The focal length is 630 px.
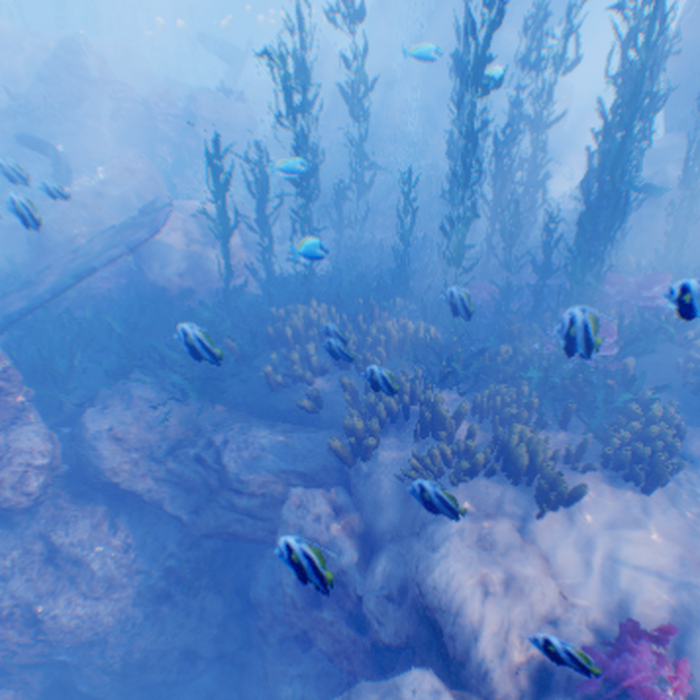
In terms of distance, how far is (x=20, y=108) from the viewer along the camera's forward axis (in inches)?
1026

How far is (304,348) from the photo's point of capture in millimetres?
12660

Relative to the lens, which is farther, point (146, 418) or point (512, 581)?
point (146, 418)

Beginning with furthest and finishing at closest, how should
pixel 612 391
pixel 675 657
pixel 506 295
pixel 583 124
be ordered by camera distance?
pixel 583 124 > pixel 506 295 > pixel 612 391 > pixel 675 657

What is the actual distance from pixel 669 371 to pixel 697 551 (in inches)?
168

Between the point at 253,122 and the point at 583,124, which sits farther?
the point at 583,124

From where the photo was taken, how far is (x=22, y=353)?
45.4 feet

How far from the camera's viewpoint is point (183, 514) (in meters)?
10.9

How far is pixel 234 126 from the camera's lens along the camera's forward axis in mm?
25334

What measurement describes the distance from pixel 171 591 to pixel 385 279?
27.5 feet

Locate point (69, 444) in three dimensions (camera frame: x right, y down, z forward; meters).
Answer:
(-4.88, 1.73, 11.55)

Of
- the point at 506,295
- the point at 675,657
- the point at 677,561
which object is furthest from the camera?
the point at 506,295

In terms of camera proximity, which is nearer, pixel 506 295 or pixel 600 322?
pixel 600 322

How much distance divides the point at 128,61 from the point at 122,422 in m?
28.7

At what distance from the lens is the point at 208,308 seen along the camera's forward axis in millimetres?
12941

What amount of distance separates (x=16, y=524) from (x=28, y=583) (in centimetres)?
101

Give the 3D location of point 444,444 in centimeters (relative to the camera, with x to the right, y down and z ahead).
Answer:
(142, 142, 910)

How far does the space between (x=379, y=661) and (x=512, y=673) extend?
261 cm

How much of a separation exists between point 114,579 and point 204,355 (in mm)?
5627

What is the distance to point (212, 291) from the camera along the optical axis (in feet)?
50.9

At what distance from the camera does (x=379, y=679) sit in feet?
22.2

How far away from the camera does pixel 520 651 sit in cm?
685

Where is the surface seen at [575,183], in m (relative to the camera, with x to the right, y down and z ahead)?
(10.09, -7.27, 27.85)
